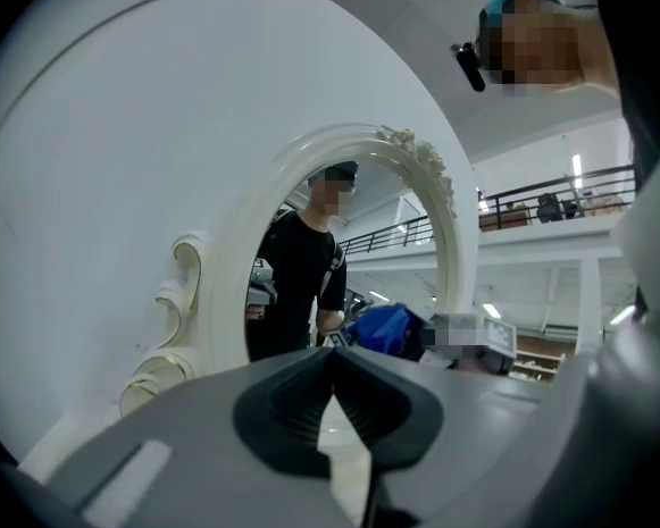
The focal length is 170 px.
Give the 3D distance separating the spot at pixel <185, 346> and the spot at pixel <215, 302>. Tell me briefly. -> That's roughly 68 millimetres.
Let me know the depth of the spot at pixel <185, 346>. Tell me briefly. -> Somewhere near 143 millimetres.
what is distance of the spot at pixel <193, 181> to the camera
Tell me briefly. -> About 159 millimetres.
The spot at pixel <177, 336> or the spot at pixel <320, 108>: which one is farther away from the camera? Tell me briefly. -> the spot at pixel <320, 108>
how far away is the spot at pixel <215, 302> from the camera in this shot
Tell me briefly. -> It's roughly 150 millimetres from the lens.
Is the spot at pixel <230, 240> in front of the spot at pixel <457, 162>, as seen from the camera? -> Yes
Find the real distance, not the image one, between the spot at pixel <320, 108> and the spot at pixel <193, 181>. Tell me briefly. -> Best guess: 241 millimetres.
